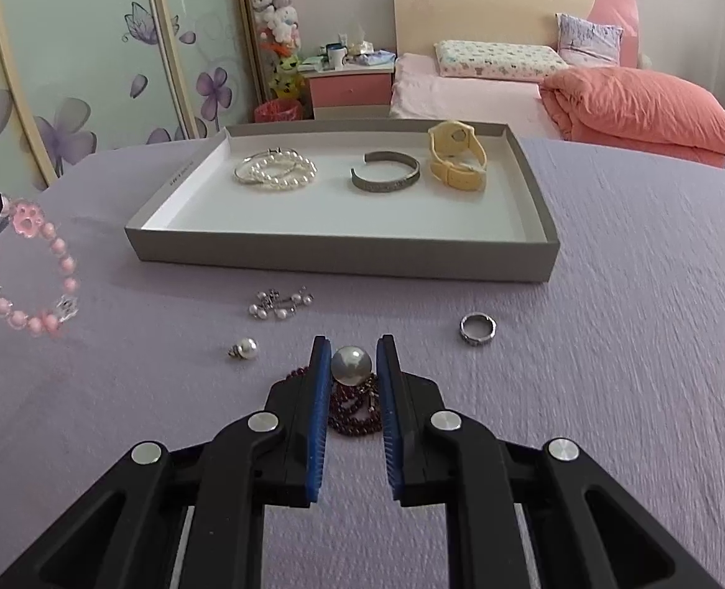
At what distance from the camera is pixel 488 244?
0.731ft

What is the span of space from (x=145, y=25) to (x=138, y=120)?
407 mm

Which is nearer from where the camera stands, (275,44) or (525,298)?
(525,298)

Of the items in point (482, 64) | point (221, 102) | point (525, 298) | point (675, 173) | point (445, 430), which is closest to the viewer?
point (445, 430)

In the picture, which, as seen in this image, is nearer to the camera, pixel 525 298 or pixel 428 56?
pixel 525 298

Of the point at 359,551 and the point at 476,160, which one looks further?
the point at 476,160

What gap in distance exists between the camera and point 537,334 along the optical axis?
21.5 centimetres

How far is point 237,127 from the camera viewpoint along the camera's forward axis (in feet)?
1.323

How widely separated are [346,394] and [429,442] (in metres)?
0.124

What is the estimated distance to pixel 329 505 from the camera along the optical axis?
0.158 metres

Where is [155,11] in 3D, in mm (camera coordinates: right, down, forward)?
(-848, -1123, 1068)

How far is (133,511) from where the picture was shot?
0.049 meters

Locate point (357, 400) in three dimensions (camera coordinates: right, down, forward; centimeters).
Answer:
(-0.2, 5.5, 19.4)

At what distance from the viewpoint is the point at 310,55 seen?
1.933 metres

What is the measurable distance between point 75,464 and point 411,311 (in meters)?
0.232

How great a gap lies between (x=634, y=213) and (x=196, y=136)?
1727 millimetres

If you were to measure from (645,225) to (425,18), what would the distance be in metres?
1.981

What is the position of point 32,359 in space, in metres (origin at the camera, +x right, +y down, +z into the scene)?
(-0.261, 0.062, 0.218)

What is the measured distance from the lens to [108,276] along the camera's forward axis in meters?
0.281

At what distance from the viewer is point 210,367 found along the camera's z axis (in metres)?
0.215

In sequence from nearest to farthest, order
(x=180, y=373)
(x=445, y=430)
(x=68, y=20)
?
(x=445, y=430) → (x=180, y=373) → (x=68, y=20)

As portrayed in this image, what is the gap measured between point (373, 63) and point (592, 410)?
1993 millimetres

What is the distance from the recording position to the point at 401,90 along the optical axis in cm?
142.8
